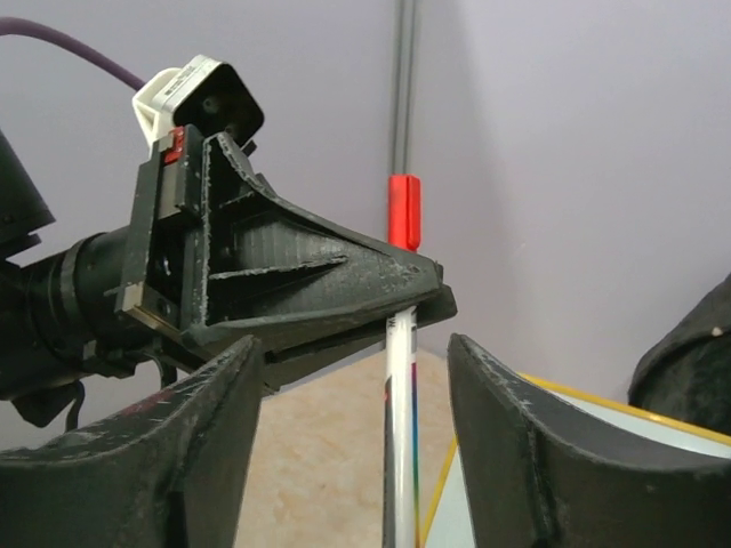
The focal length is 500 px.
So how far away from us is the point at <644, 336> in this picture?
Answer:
It's about 688 mm away.
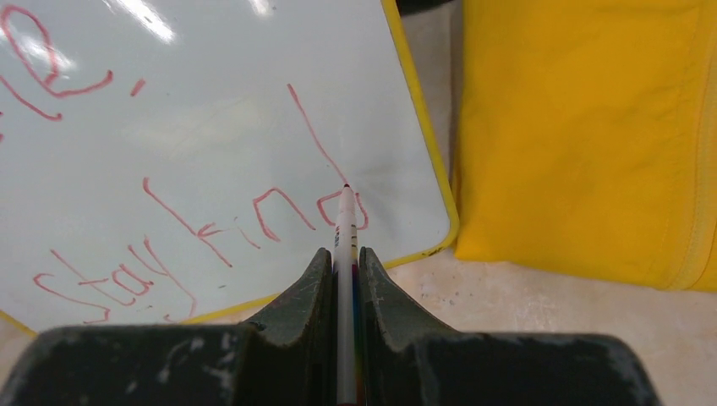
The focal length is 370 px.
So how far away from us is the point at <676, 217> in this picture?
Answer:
It's about 211 mm away.
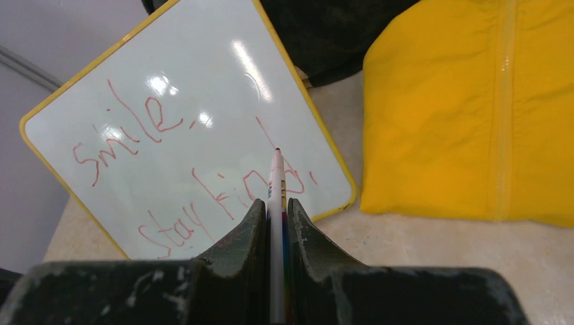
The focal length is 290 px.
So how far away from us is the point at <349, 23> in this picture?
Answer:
It's about 375 mm away.
